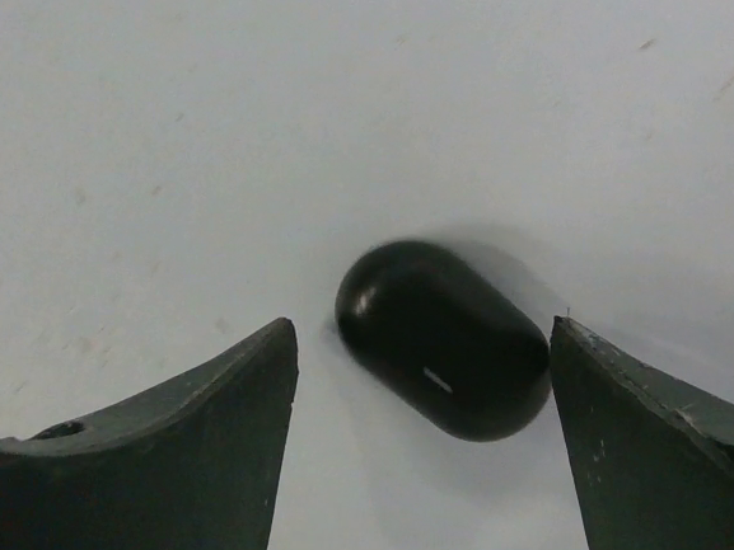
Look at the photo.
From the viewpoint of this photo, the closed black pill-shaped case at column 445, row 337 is 0.139m away.
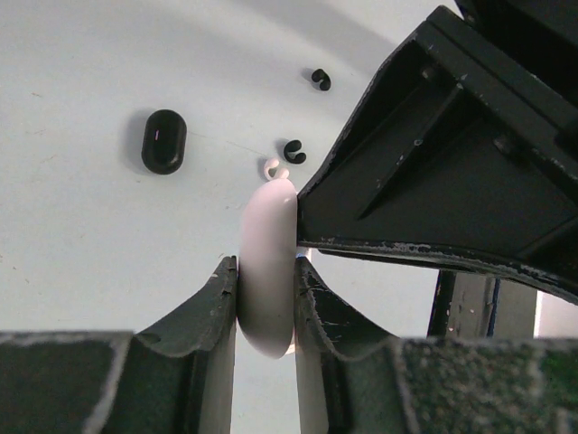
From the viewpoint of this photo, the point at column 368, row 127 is 0.124m away.
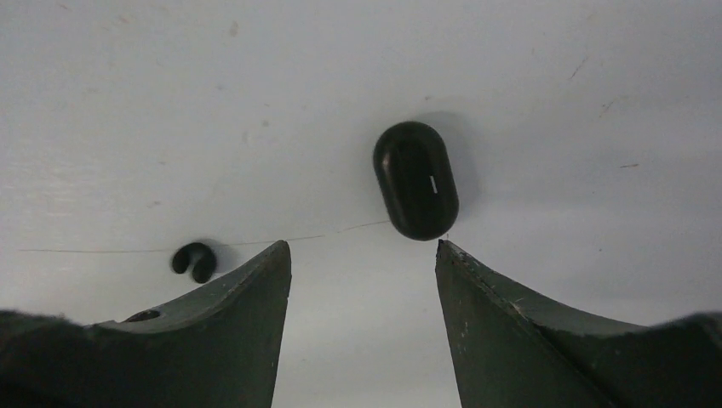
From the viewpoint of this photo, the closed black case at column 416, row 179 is 0.191m away.
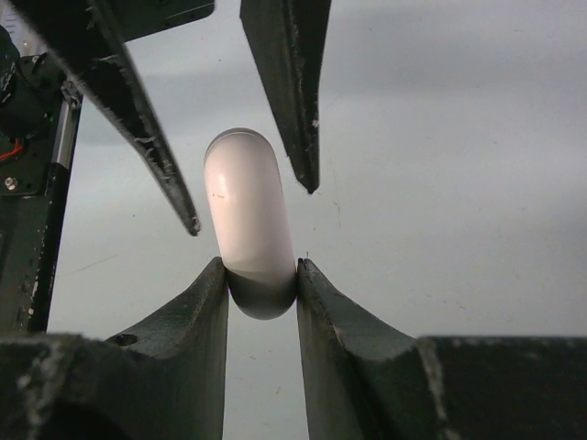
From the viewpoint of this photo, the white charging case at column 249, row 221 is 0.119m away.
